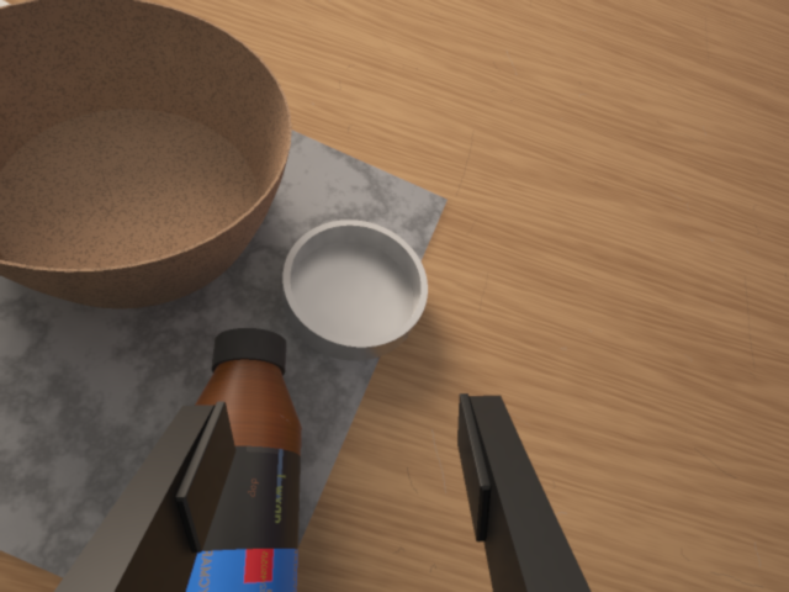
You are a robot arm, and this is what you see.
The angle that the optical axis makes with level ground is 59 deg.
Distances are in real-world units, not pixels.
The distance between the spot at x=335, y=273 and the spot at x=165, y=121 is 0.13 m.
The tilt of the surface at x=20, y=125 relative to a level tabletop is 71 deg.
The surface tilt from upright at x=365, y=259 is 90 deg.
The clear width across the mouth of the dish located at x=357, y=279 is 0.07 m.
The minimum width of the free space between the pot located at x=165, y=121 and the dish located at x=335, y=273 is 0.02 m.
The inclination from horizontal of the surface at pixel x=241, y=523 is 8 deg.
